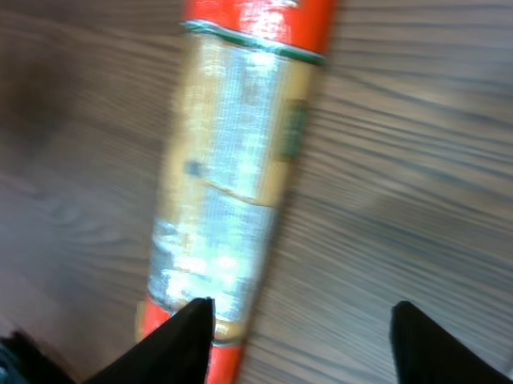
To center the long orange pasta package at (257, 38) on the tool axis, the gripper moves 2.3 centimetres left and 6.9 centimetres up.
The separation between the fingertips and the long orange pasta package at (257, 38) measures 13.1 centimetres.
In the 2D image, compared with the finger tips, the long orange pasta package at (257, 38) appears higher.
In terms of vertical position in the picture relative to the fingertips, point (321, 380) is further down.
